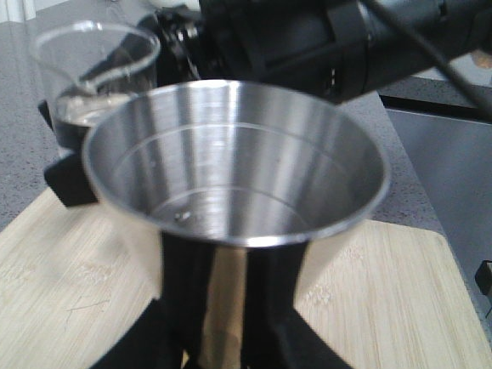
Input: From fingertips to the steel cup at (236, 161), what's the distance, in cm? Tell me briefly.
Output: From the fingertips, the distance to the steel cup at (236, 161) comes to 4.7 cm.
